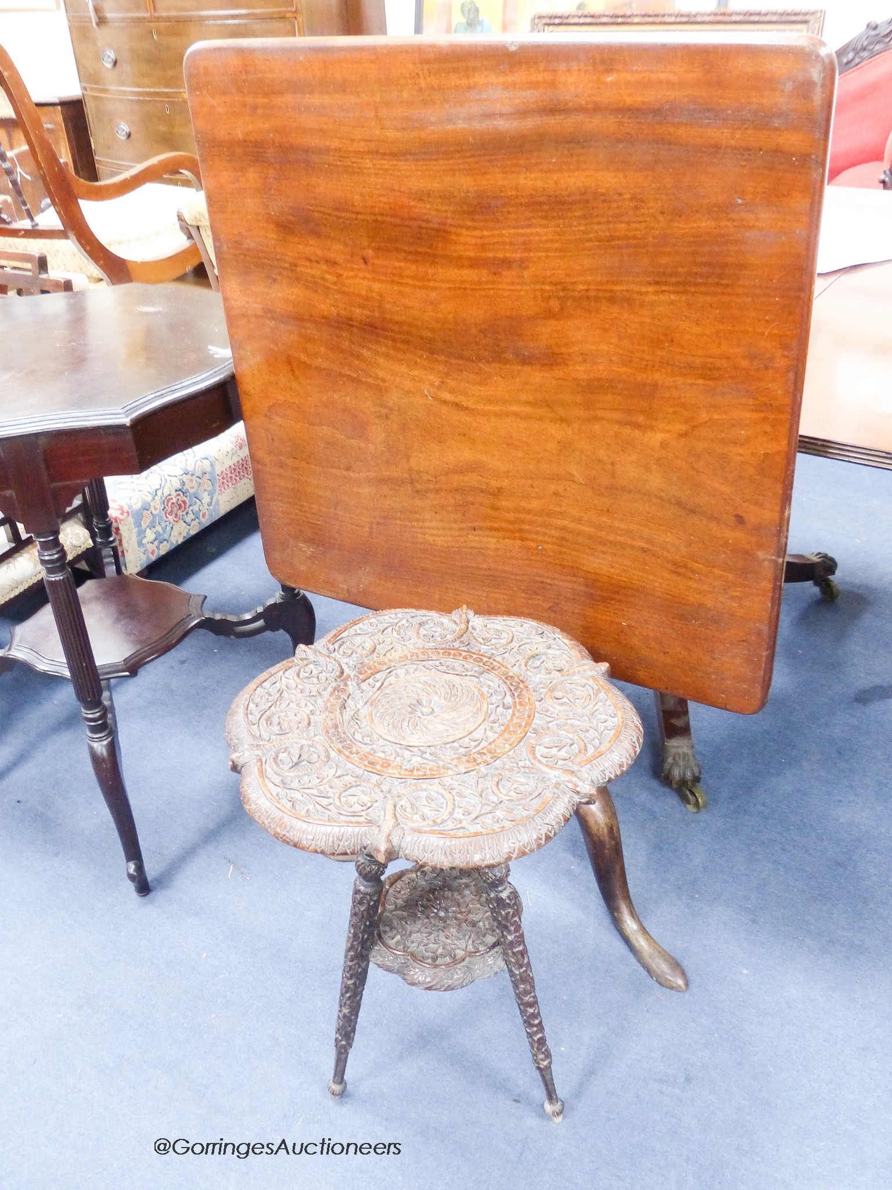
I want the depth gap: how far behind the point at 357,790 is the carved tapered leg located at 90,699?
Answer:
by 1.4 ft
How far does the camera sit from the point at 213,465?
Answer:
It's 8.5 ft away.
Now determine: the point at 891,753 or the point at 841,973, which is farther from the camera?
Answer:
I'd go with the point at 891,753.
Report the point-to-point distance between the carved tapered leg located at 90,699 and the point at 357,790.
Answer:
roughly 1.8 ft
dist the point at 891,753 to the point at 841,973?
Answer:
It's about 1.5 ft.
